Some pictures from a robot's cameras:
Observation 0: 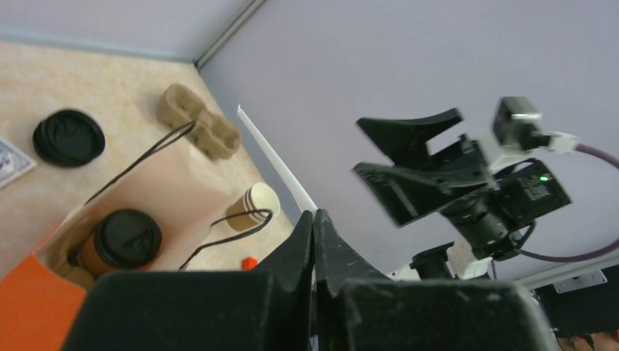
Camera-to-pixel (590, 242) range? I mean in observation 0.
72.9 cm
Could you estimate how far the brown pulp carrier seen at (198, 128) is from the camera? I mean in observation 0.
75.5 cm
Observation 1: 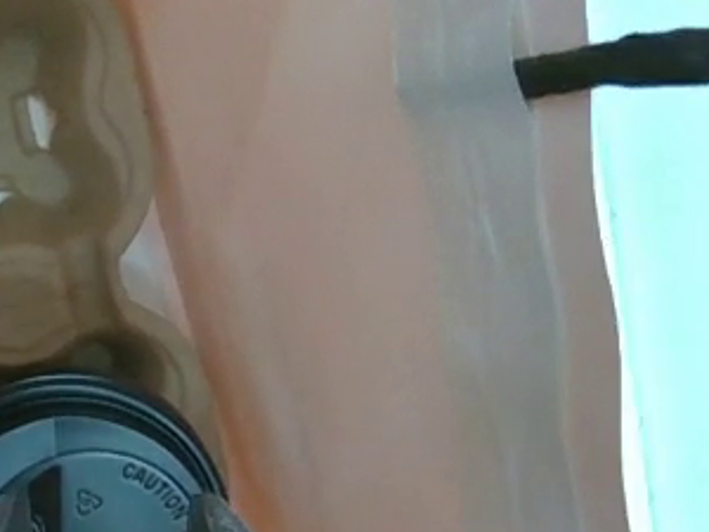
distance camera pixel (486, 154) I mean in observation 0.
33.3 cm
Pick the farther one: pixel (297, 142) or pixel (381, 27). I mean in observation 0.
pixel (297, 142)
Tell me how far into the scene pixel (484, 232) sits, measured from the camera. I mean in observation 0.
37.4 cm
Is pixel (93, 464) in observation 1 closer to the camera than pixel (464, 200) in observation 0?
yes
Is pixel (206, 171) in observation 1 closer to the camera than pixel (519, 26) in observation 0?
yes
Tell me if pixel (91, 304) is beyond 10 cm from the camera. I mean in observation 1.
yes
